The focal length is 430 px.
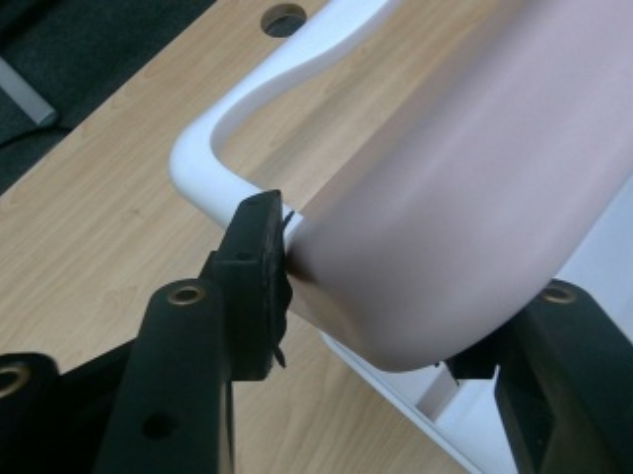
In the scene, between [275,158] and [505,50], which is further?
[275,158]

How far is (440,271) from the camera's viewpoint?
0.075 m

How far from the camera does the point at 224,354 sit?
67mm

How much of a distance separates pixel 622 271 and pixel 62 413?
9.80 inches

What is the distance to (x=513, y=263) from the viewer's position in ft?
0.240

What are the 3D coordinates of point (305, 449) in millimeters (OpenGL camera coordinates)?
(-8, -150, -302)

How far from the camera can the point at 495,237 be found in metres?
0.073

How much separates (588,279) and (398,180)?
19.2 cm

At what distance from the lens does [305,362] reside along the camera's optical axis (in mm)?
324

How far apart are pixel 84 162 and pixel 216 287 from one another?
415 millimetres

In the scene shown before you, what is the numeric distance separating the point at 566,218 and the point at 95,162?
443 millimetres

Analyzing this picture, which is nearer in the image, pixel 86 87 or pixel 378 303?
pixel 378 303

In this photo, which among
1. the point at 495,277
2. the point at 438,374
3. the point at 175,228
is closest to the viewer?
the point at 495,277

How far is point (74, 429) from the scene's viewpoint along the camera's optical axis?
0.067 meters

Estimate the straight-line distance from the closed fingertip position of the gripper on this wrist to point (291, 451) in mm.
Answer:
251

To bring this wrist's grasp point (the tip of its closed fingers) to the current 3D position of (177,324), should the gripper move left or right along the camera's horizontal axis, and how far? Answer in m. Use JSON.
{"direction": "left", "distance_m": 0.028}

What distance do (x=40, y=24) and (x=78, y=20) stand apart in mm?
145

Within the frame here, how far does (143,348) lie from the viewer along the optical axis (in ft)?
0.212

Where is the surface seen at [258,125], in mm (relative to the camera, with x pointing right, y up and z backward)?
(-56, 108, -414)

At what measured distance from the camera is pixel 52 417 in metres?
0.062

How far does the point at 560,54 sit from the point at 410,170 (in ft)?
0.112

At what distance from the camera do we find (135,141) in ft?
1.405

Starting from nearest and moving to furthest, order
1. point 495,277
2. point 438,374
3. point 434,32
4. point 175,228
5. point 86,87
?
point 495,277
point 438,374
point 175,228
point 434,32
point 86,87

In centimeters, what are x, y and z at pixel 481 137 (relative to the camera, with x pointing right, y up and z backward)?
(2.9, 1.8, -7.5)

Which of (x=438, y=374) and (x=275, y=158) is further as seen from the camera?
(x=275, y=158)

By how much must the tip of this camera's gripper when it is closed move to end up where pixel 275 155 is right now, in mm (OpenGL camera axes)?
(-43, 71, -291)

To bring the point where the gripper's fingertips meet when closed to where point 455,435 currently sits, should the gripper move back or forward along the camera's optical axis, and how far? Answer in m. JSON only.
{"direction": "forward", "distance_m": 0.092}
